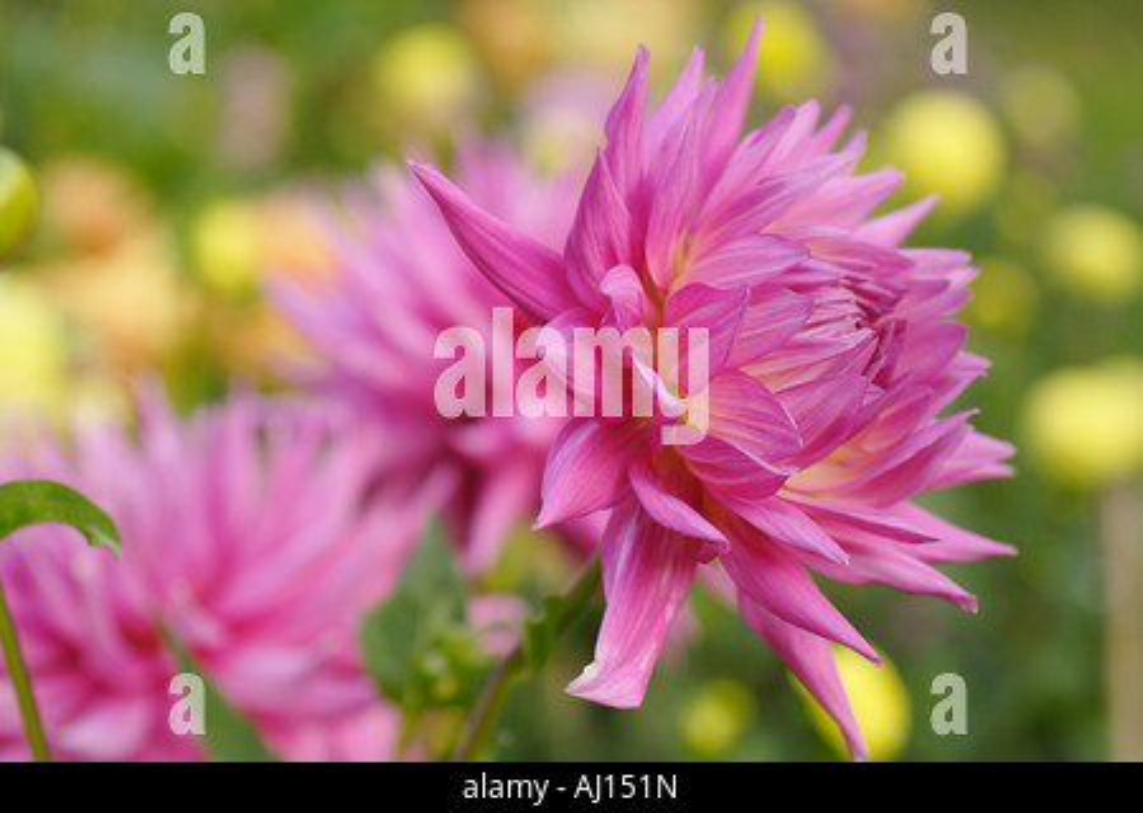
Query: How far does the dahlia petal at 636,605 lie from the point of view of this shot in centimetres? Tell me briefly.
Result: That's 43.3 cm.
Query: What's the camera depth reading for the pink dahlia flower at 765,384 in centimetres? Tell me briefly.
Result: The depth is 45.3 cm.
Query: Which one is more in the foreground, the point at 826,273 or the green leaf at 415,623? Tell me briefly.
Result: the point at 826,273
